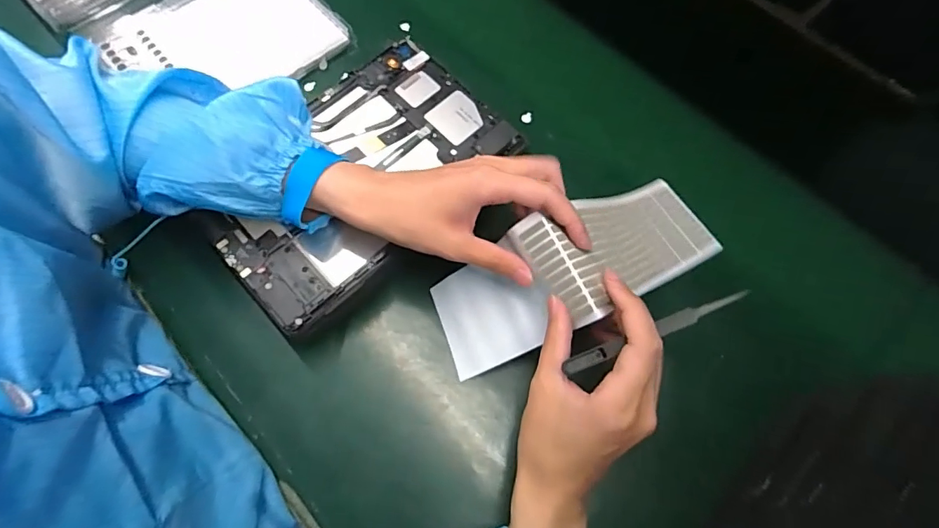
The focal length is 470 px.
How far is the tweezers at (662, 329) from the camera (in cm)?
28.0
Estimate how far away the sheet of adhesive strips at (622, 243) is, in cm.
38.1
